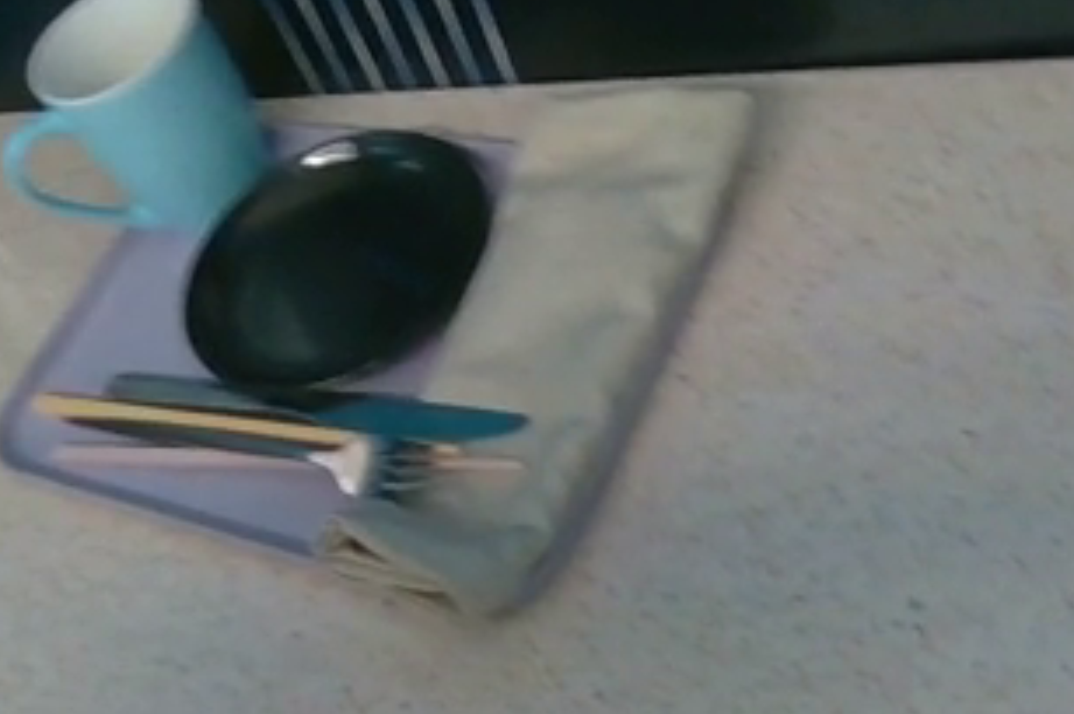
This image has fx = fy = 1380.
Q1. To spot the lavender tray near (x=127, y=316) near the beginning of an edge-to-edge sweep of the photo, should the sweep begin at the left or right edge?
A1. left

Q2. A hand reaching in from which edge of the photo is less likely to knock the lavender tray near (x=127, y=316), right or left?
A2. right

